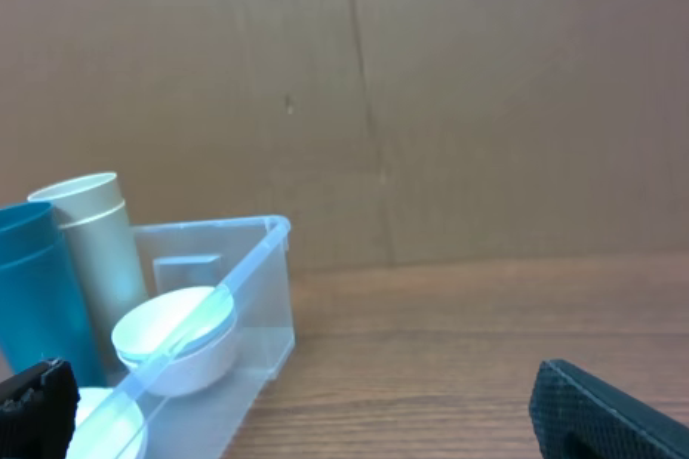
To line up with the blue cup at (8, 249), the gripper must shift left.
Along the gripper's pointing direction, the blue cup lies ahead of the fingertips by 27.4cm.
